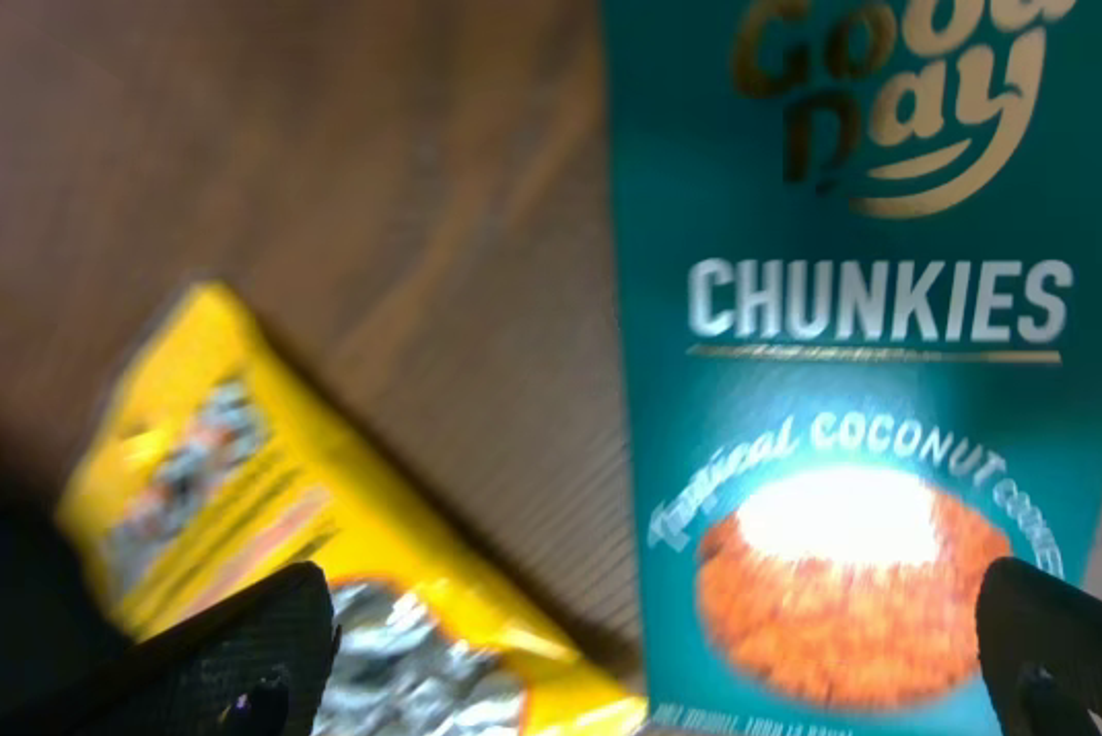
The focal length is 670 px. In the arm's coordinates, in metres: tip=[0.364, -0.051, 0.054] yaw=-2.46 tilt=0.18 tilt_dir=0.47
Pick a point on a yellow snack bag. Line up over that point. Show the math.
Yellow snack bag: pixel (242, 518)
Spot straight below the gripper: (697, 408)
Error right in the picture ≈ -0.116 m
Error up in the picture ≈ -0.035 m
Picture right, in the arm's axes = (cos(yaw), sin(yaw)) = (cos(-2.46), sin(-2.46)) = (-0.777, -0.630)
Picture up, in the arm's axes = (-sin(yaw), cos(yaw)) = (0.630, -0.777)
Move = error right · picture right + error up · picture up = -0.116 · (-0.777, -0.630) + (-0.035) · (0.630, -0.777) = (0.068, 0.100) m
Target = tip + move = (0.364, -0.051) + (0.068, 0.100) = (0.432, 0.049) m
Distance to move = √(0.068² + 0.100²) = 0.121 m
Lined up before the move (within 0.02 m)? 0.121 ≥ 0.02, so no
